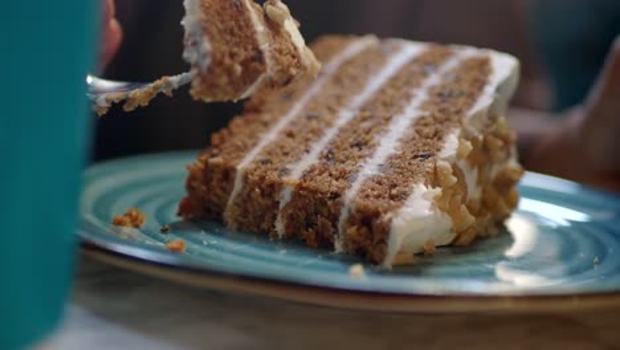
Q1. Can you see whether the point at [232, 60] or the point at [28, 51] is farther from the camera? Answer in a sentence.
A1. The point at [232, 60] is the farther one.

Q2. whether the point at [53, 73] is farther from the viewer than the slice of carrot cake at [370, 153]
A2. No.

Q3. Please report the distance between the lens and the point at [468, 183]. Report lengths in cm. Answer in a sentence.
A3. That's 42.4 centimetres.

